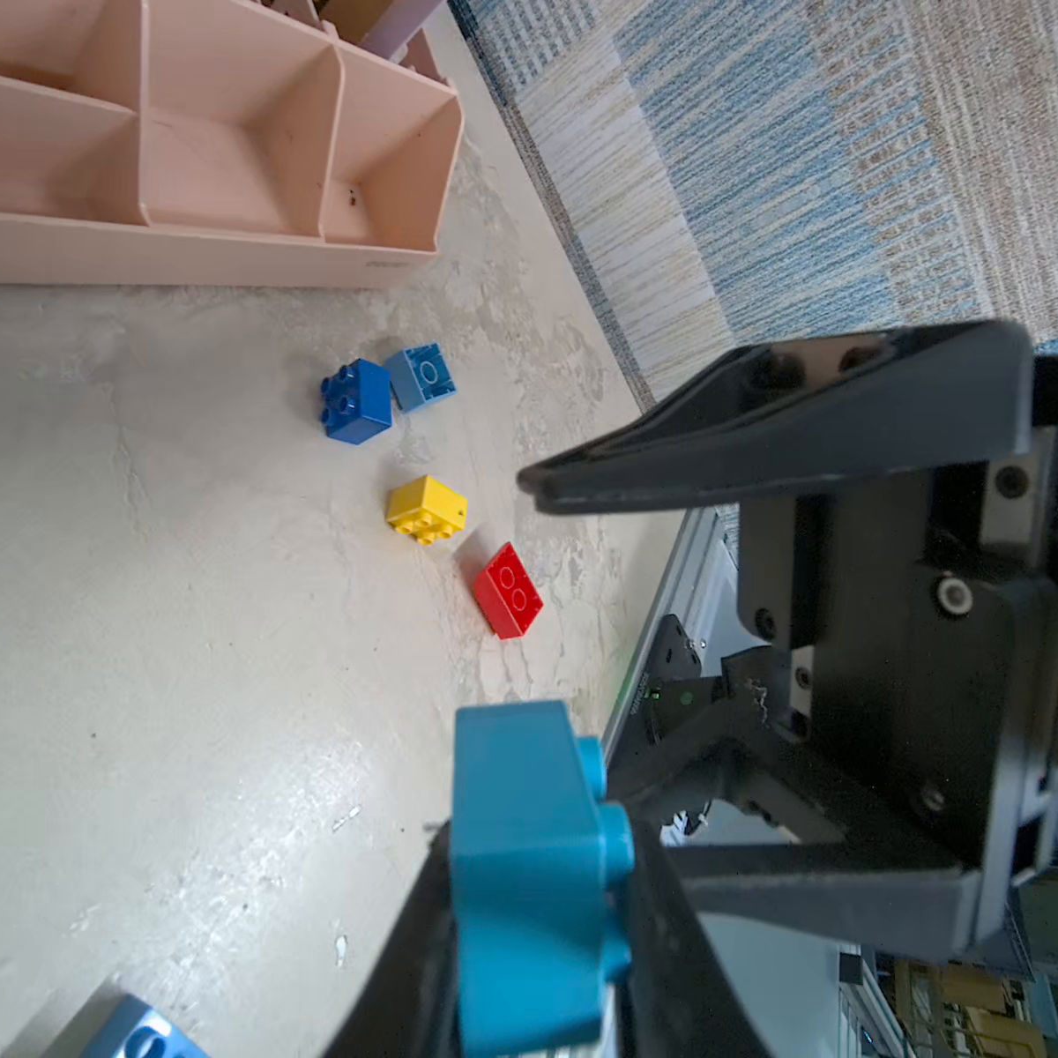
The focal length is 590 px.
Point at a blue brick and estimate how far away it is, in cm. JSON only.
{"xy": [354, 391], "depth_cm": 30.2}
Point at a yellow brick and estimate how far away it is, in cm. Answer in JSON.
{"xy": [425, 509], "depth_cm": 31.9}
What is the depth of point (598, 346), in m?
0.584
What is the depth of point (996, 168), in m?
0.459
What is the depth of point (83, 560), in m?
0.216
